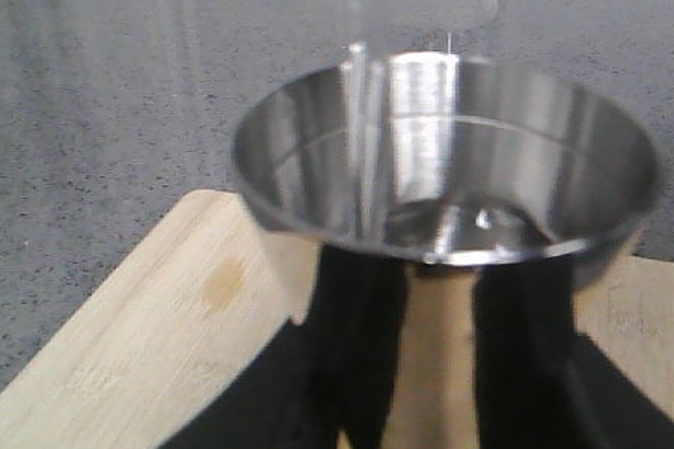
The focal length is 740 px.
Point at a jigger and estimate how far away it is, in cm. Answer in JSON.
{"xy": [466, 192], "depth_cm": 10.7}
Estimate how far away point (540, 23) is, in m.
0.607
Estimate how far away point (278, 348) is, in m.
0.091
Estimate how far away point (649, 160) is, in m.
0.086
